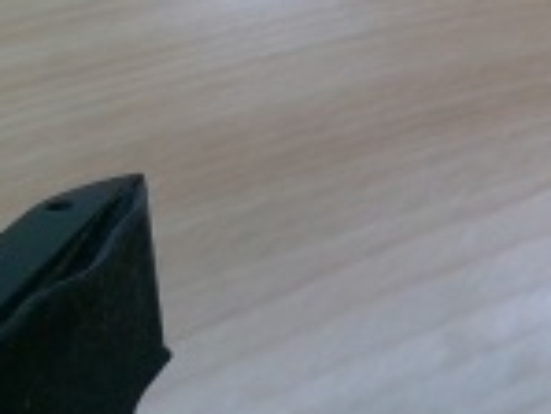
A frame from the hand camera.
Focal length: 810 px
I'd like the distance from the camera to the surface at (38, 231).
3.5 inches
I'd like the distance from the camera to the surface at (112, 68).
7.2 inches
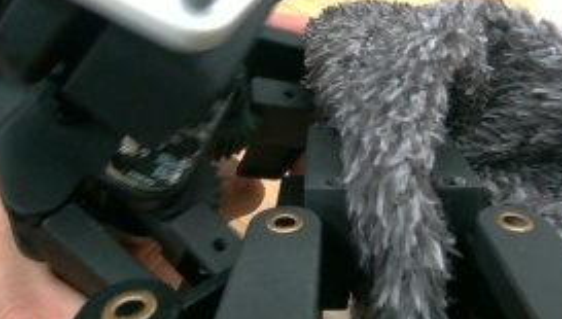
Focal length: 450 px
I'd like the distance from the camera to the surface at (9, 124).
3.8 inches
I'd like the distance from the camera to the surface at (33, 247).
4.2 inches
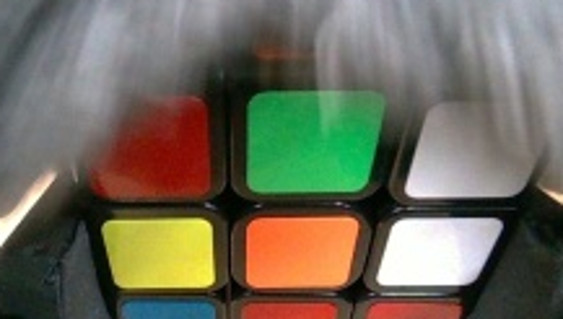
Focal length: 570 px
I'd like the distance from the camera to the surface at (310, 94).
2.7 inches
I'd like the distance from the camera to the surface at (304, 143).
2.9 inches
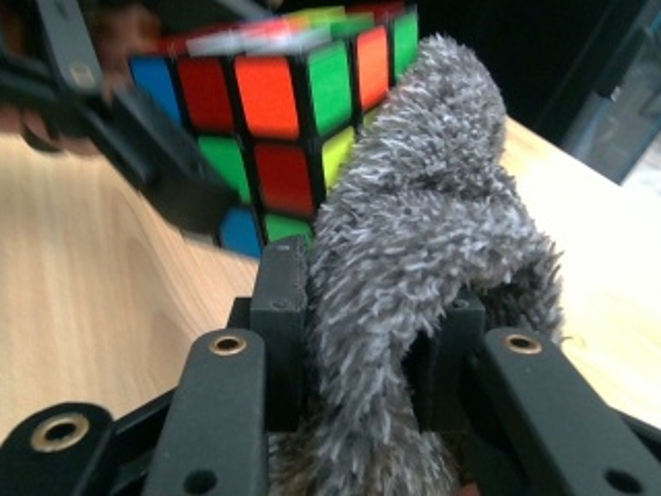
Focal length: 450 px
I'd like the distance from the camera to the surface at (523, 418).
2.3 inches
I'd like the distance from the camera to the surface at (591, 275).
13.1 inches
